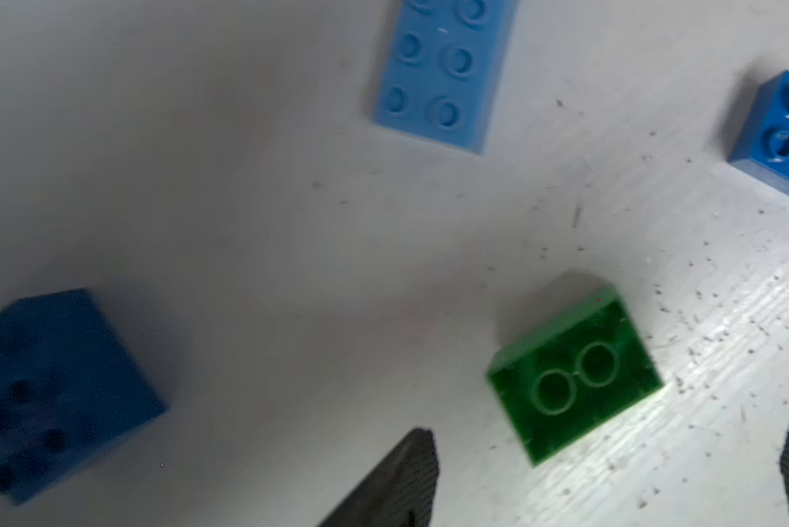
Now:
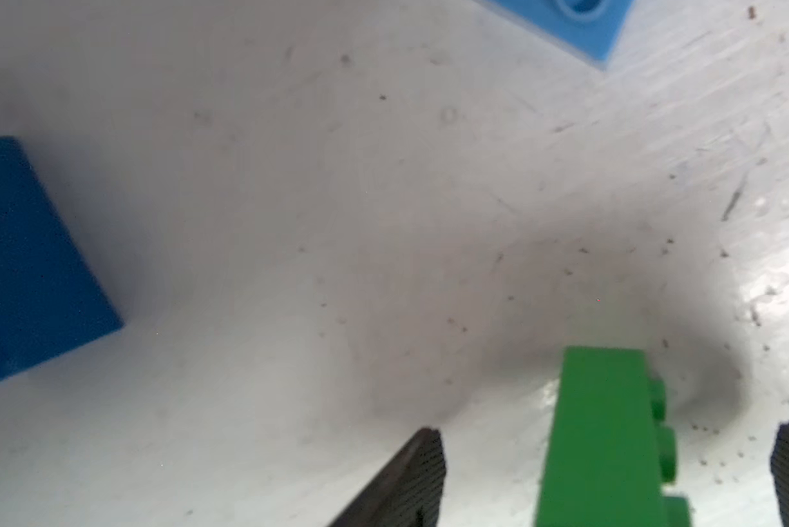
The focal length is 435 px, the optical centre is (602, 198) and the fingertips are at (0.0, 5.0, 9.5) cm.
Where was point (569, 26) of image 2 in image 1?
[447, 134]
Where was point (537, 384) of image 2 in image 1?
[480, 374]
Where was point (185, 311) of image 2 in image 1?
[214, 385]
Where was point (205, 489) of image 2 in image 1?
out of view
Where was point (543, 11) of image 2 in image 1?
[431, 129]
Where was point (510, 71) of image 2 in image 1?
[423, 168]
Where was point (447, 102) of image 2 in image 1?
[386, 195]
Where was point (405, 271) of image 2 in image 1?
[374, 313]
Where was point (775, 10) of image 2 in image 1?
[572, 99]
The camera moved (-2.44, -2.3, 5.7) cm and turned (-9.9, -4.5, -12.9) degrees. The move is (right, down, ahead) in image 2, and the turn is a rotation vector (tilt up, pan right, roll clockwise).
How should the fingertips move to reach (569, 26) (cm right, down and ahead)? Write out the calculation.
Match in image 1: (447, 134)
Lens distortion: small
Corrected for the turn = (447, 134) rotated by (9.9, 4.5, 12.9) degrees = (505, 27)
Shift in x = 505 - 569 = -64 px
Pixels from centre = 505 - 602 = -97 px
Depth = (focal length · move right - pixels from centre · move ahead) / shift = (435 · (-2.44) - (-97) · 5.7) / (-64) = (-1061.4 - (-552.9)) / (-64) = -508.5 / (-64) = 7.9 cm
Right of the camera ≈ -0.6 cm
Down from the camera ≈ -2.9 cm
Offset = (right, down, depth) - fingertips = (-0.6, -2.9, 7.9) - (0.0, 5.0, 9.5) = (-0.6, -7.9, -1.6) cm
Would closing now pinch that exact spot? no
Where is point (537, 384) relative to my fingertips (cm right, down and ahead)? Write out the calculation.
Match in image 1: (480, 374)
Lens distortion: small
Corrected for the turn = (480, 374) rotated by (9.9, 4.5, 12.9) degrees = (495, 264)
Shift in y = 264 - 384 = -120 px
Pixels from centre = 264 - 198 = 66 px
Depth = (focal length · move down - pixels from centre · move ahead) / shift = (435 · (-2.3) - 66 · 5.7) / (-120) = (-1000.5 - 376.2) / (-120) = -1376.7 / (-120) = 11.5 cm
Right of the camera ≈ -1.7 cm
Down from the camera ≈ 4.6 cm
Offset = (right, down, depth) - fingertips = (-1.7, 4.6, 11.5) - (0.0, 5.0, 9.5) = (-1.7, -0.4, 2.0) cm
Would closing now pinch that exact spot? no
